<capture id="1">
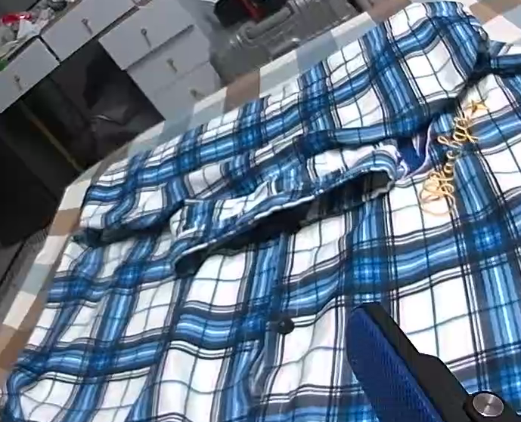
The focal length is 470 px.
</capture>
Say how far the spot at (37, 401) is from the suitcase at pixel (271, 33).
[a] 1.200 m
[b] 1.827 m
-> [a] 1.200 m
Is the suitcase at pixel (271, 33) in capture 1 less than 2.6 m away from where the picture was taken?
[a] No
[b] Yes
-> [b] Yes
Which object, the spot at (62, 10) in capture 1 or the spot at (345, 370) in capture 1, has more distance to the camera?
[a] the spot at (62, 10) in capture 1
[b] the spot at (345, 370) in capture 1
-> [a] the spot at (62, 10) in capture 1
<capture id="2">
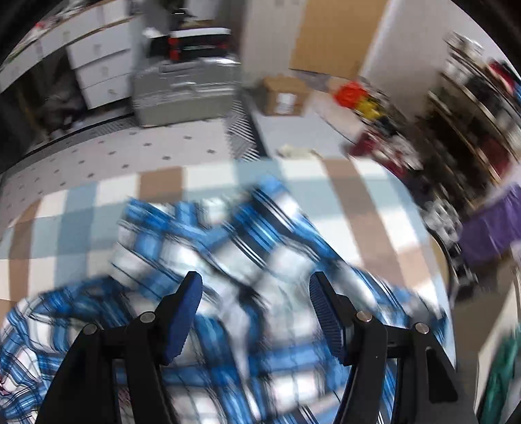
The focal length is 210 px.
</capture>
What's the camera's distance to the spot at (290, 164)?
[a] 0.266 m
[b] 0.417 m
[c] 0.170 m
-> [a] 0.266 m
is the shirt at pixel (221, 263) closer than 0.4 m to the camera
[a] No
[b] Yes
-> [b] Yes
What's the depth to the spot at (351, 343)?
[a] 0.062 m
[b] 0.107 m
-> [a] 0.062 m
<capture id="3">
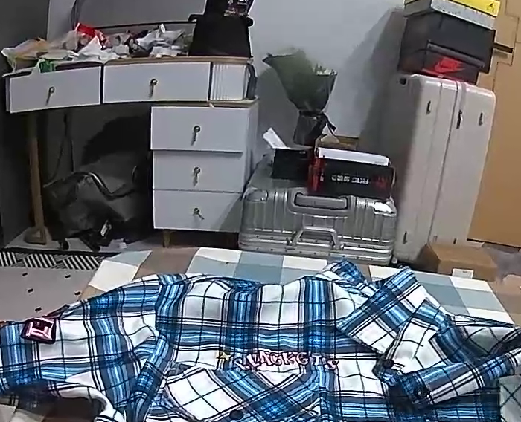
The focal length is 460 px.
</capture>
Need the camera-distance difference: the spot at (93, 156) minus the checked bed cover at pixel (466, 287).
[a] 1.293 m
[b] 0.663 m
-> [a] 1.293 m
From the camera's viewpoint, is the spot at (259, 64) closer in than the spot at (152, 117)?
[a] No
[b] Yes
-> [a] No
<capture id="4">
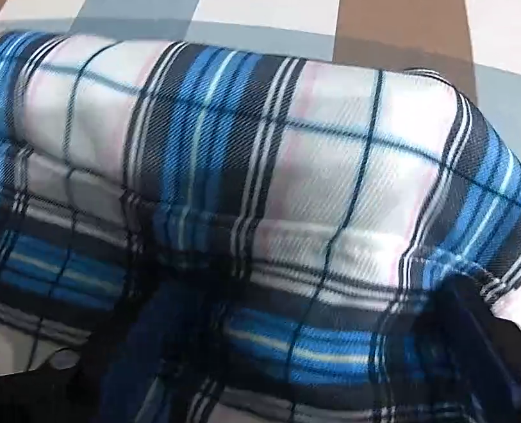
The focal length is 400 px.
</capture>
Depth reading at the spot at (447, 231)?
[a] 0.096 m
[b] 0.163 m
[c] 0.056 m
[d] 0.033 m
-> [a] 0.096 m
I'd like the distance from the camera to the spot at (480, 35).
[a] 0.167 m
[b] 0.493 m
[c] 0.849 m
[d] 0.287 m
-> [a] 0.167 m
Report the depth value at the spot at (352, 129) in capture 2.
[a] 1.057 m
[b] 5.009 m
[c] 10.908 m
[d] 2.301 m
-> [a] 1.057 m
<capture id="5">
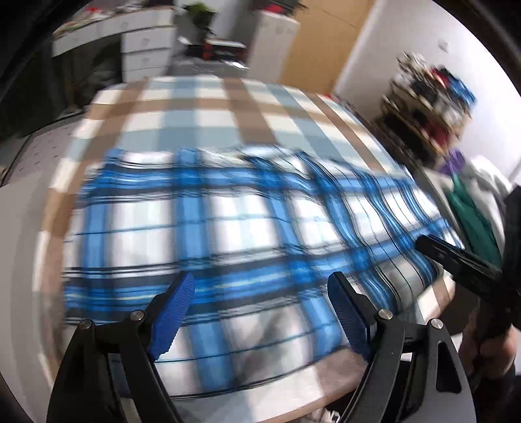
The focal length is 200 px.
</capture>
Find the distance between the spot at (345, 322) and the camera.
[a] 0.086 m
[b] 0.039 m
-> [a] 0.086 m
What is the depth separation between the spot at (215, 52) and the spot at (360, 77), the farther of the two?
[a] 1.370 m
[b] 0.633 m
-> [b] 0.633 m
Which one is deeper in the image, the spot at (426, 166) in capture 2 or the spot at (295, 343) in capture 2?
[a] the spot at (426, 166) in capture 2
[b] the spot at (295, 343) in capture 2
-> [a] the spot at (426, 166) in capture 2
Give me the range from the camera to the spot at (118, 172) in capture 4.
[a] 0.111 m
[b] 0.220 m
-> [a] 0.111 m
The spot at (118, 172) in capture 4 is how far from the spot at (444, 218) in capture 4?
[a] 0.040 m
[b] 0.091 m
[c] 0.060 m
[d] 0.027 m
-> [b] 0.091 m
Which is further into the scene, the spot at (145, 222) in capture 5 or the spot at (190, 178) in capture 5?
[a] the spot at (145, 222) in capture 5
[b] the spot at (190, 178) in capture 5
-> [b] the spot at (190, 178) in capture 5
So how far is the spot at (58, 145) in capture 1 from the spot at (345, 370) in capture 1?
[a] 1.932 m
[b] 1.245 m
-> [a] 1.932 m
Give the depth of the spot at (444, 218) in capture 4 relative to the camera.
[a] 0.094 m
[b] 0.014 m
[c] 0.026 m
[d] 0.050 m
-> [a] 0.094 m
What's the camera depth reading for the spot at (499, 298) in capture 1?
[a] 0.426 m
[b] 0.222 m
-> [b] 0.222 m
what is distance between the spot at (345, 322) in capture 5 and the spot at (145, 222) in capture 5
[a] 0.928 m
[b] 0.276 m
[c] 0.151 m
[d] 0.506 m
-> [c] 0.151 m
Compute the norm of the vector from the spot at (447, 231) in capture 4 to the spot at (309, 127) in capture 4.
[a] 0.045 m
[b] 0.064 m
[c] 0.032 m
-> [a] 0.045 m
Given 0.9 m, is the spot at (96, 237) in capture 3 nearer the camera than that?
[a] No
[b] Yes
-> [a] No
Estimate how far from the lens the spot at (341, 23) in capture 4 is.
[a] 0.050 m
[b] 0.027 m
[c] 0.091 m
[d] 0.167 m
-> [d] 0.167 m
